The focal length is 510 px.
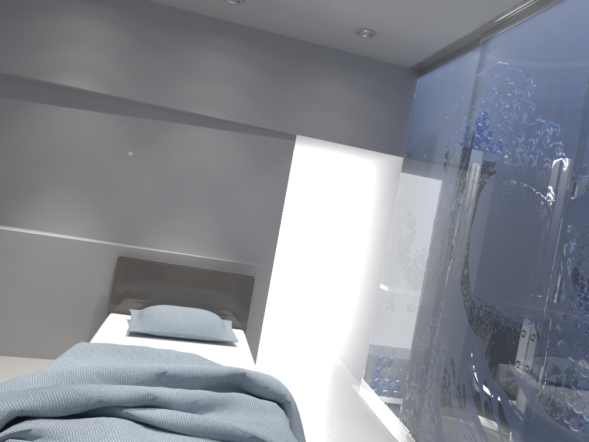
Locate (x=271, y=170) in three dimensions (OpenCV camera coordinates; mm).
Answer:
(-185, -410, 4152)

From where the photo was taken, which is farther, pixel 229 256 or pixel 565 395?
pixel 229 256

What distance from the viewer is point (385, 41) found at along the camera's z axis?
150 inches

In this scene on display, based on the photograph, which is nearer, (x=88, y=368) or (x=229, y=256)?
(x=88, y=368)

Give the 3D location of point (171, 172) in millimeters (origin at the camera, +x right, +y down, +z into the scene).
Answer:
(-964, -382, 4005)

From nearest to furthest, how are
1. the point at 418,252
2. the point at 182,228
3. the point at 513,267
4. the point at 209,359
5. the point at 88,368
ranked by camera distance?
the point at 88,368, the point at 513,267, the point at 209,359, the point at 418,252, the point at 182,228

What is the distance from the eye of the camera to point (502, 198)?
2.80 metres

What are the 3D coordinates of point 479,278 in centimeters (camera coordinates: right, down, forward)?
(104, 33, 288)

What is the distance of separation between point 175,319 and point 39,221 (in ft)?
4.54

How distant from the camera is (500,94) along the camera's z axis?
3.00 metres

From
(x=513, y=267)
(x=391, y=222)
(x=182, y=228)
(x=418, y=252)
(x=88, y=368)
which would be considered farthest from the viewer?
(x=391, y=222)

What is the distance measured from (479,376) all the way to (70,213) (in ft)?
10.0

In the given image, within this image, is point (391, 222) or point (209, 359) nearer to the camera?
point (209, 359)

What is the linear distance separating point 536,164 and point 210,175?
241cm

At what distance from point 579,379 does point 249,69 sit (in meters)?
3.09

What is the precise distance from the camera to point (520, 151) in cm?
271

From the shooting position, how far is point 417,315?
141 inches

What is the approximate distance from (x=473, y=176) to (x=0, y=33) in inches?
134

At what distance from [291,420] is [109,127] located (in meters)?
2.64

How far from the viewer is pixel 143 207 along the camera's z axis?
13.0 ft

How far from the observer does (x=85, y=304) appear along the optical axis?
3.78 m

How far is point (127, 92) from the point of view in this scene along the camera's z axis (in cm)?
384

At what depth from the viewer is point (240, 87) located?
402 cm
